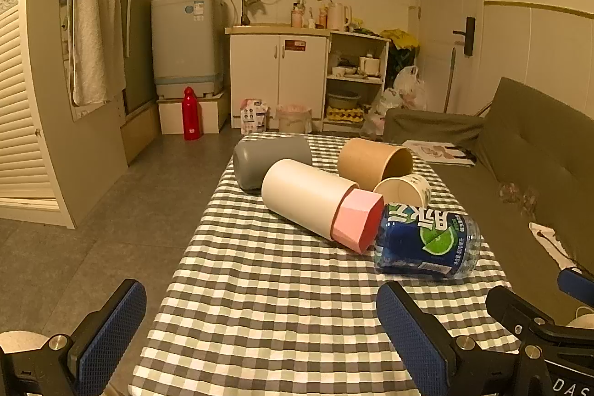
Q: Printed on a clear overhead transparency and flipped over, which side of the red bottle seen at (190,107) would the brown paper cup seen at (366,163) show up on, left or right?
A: left
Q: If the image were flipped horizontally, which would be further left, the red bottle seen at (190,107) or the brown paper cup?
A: the brown paper cup
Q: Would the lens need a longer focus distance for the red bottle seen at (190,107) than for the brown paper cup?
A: yes
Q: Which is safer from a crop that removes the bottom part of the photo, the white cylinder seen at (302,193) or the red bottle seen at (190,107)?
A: the red bottle
